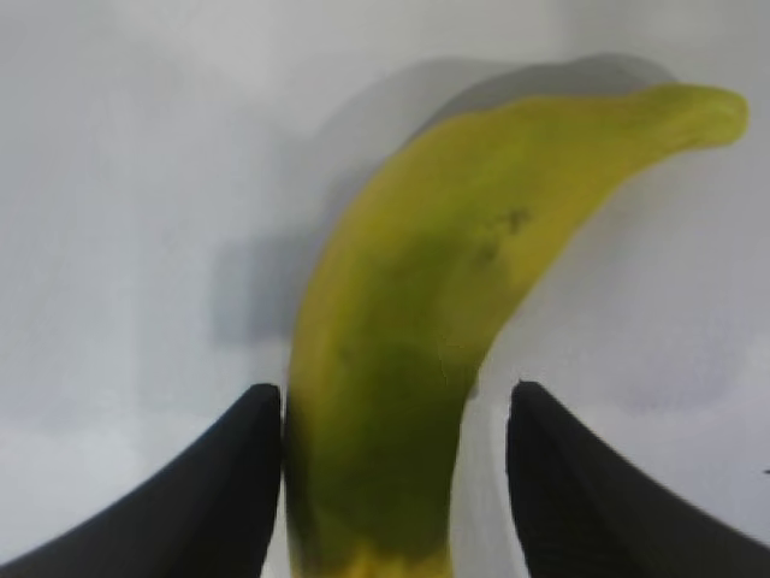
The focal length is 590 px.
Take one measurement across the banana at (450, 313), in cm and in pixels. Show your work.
Physical size ≈ 9.7 cm
Opposite edges: (292, 554), (593, 97)
Apparent size = √((593 − 292)² + (554 − 97)²) = 547 px
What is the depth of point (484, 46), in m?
0.124
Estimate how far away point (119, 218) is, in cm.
12.5
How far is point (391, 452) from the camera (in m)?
0.097
